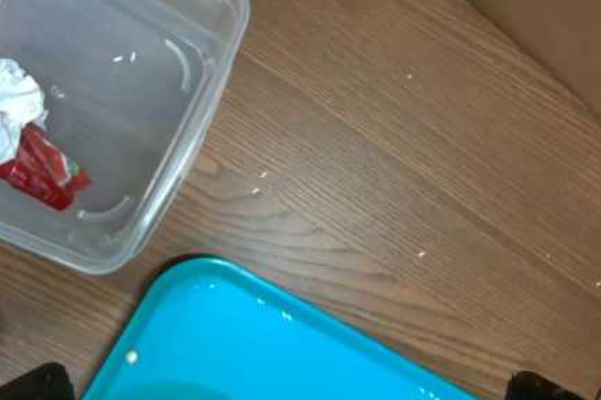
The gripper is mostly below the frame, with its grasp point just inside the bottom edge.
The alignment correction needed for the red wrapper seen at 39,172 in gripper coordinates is 16.5 centimetres to the left and 2.5 centimetres down.
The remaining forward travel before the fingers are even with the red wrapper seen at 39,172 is 21.2 centimetres.
